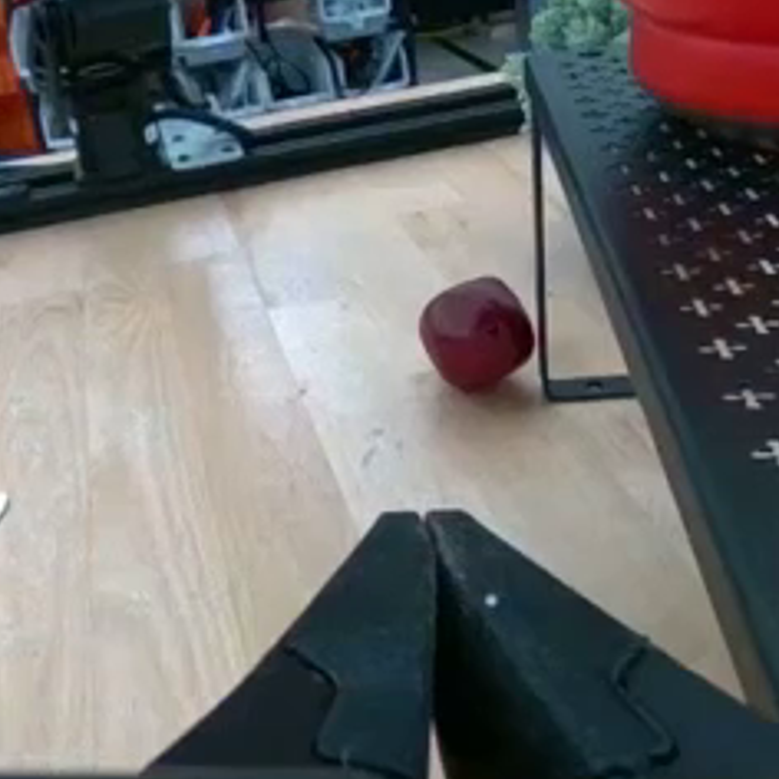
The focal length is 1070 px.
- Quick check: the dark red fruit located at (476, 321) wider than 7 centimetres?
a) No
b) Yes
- a
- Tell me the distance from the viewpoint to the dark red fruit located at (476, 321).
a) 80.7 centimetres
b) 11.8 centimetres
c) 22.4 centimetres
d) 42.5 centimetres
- d
